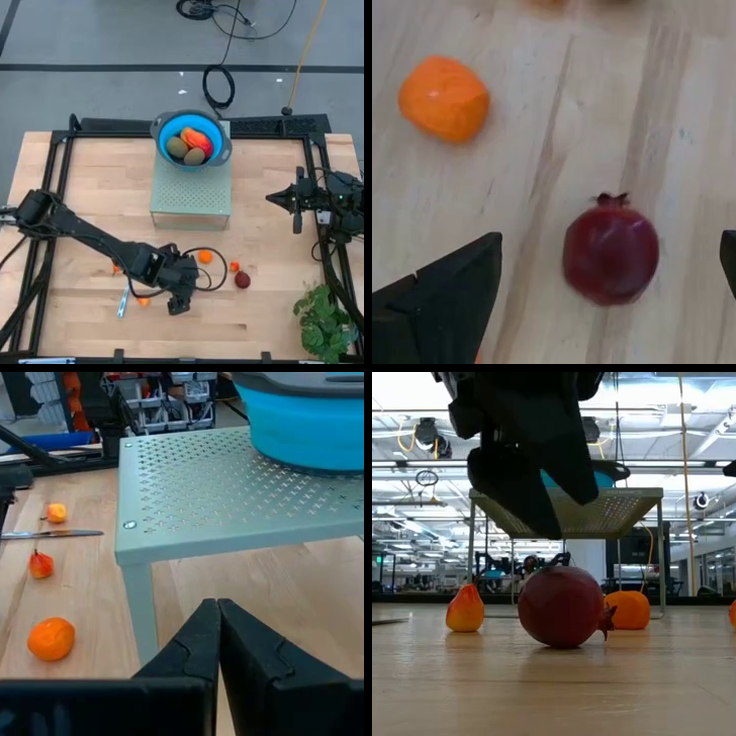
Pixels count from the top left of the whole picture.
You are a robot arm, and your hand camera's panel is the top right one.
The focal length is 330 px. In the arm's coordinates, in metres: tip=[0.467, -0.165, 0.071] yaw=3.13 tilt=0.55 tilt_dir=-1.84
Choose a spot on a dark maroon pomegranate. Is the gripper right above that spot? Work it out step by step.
Dark maroon pomegranate: pixel (609, 252)
Going straight down, the gripper lands at: (592, 243)
Offset right in the image ~ 0.007 m
Offset up in the image ~ -0.003 m
Image right, in the arm's axes = (cos(yaw), sin(yaw)) = (cos(3.13), sin(3.13)) = (-1.000, 0.012)
Image up, in the arm's axes = (-sin(yaw), cos(yaw)) = (-0.012, -1.000)
Move = offset right * image right + offset up * image up = 0.007 * (-1.000, 0.012) + (-0.003) * (-0.012, -1.000) = (-0.007, 0.003) m
Target = tip + move = (0.467, -0.165) + (-0.007, 0.003) = (0.460, -0.162) m
Distance to move = sqrt((-0.007)**2 + 0.003**2) = 0.008 m
Lined up (within 0.02 m)? 0.008 < 0.02, so yes
